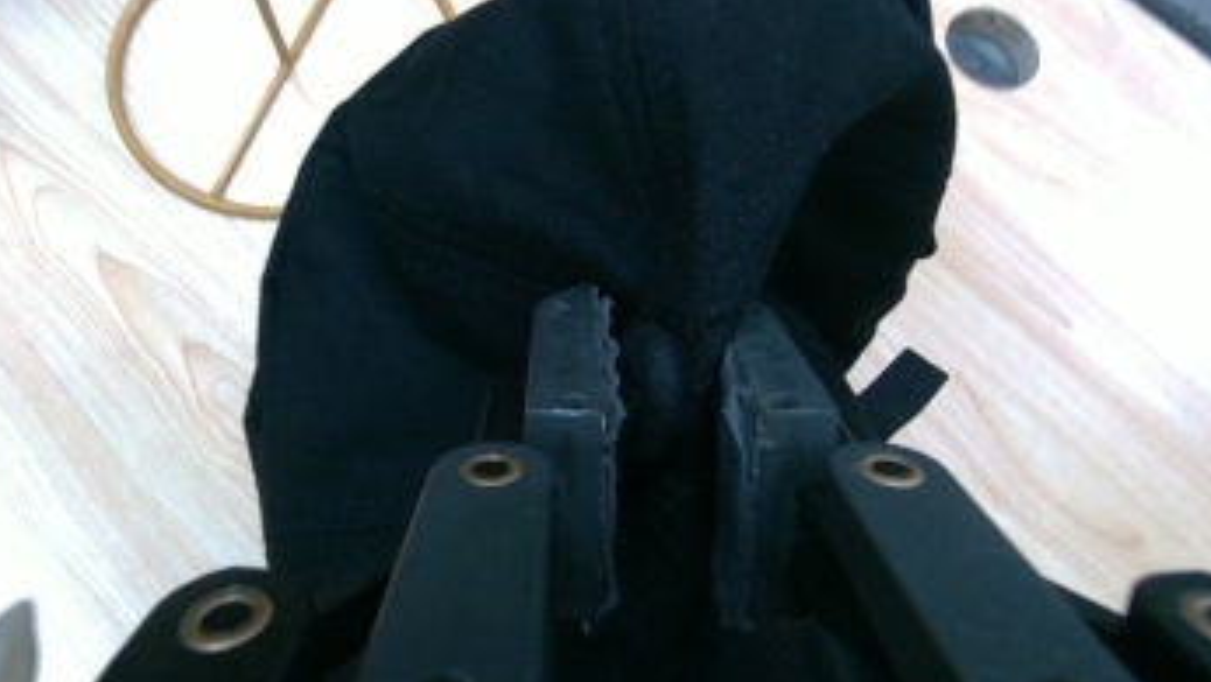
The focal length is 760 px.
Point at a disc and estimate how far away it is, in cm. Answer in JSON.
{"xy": [992, 47], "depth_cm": 39.0}
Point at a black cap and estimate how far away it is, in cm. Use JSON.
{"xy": [614, 180], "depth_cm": 9.9}
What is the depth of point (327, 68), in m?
0.351
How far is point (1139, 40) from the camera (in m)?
0.397
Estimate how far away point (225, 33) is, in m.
0.352
